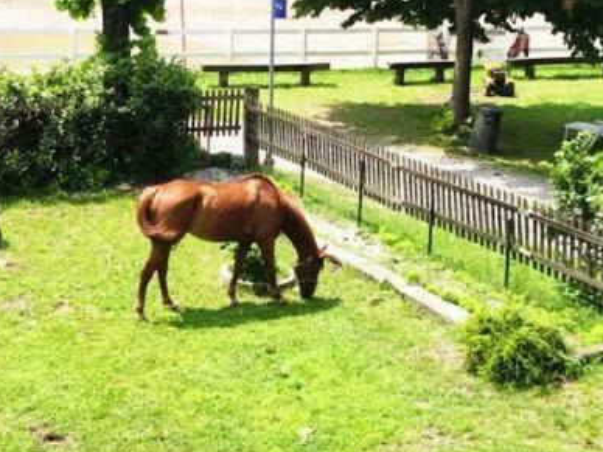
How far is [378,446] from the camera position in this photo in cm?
792

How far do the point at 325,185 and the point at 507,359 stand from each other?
7170 mm

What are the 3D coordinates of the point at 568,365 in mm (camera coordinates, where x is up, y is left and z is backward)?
(-1285, -2450, -9280)

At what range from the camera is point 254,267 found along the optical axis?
11268 mm

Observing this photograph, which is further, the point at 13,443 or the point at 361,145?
the point at 361,145

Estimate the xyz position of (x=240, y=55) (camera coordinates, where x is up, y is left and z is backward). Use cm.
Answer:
(479, 173, -2761)

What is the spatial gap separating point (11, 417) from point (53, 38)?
22.6 meters

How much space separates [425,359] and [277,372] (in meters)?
1.48

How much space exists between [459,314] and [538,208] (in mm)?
1830

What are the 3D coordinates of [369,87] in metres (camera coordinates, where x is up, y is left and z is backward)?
(3.51, -1.71, -25.14)

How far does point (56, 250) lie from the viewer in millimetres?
12472

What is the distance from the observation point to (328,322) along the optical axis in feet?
34.2

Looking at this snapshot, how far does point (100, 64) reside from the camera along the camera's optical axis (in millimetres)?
15400

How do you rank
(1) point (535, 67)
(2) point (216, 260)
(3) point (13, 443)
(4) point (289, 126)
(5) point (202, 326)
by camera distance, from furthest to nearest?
(1) point (535, 67), (4) point (289, 126), (2) point (216, 260), (5) point (202, 326), (3) point (13, 443)

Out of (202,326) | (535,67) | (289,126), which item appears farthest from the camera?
(535,67)

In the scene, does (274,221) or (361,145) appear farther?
(361,145)

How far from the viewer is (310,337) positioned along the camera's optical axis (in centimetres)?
1000

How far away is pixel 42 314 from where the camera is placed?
1050 cm

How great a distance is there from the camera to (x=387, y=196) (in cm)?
1375

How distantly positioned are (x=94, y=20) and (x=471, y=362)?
25250mm

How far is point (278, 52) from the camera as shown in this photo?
28.4 meters

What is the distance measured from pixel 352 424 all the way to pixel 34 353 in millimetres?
3239
